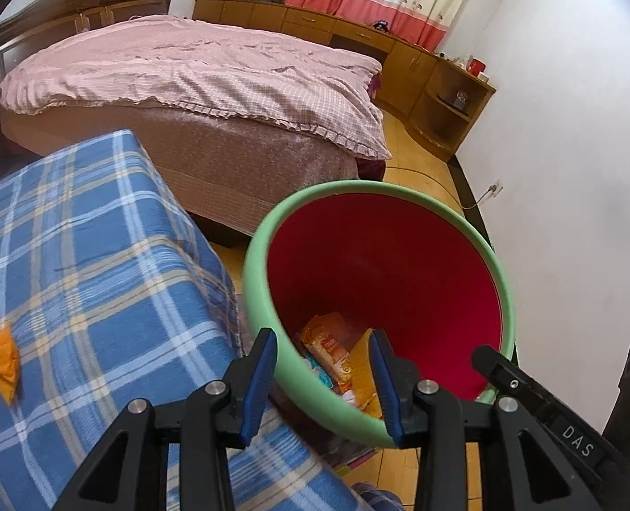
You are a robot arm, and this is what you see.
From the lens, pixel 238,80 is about 0.582 m away.
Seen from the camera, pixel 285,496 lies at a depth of 0.107 m.
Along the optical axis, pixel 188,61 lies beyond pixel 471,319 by 0.421 m.
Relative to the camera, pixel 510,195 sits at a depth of 1.155 m.
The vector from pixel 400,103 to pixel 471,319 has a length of 2.663 m.
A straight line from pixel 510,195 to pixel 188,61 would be 1.558 m long.
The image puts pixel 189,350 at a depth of 0.147 m.
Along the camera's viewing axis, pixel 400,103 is 2.302 m out.
